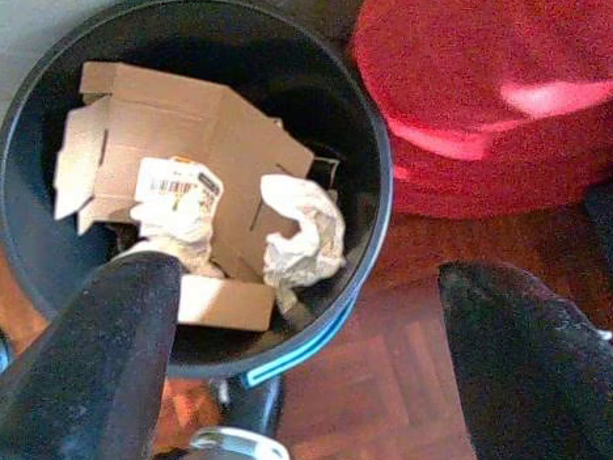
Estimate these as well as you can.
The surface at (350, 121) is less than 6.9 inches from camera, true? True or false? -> false
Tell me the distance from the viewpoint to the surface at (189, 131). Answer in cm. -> Depth: 49.1 centimetres.
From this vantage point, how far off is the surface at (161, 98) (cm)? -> The surface at (161, 98) sits about 46.9 centimetres away.
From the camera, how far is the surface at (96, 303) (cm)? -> The surface at (96, 303) sits about 7.1 centimetres away.
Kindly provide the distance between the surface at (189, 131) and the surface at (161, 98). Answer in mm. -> I'd say 39 millimetres.
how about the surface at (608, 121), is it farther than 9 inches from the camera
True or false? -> true
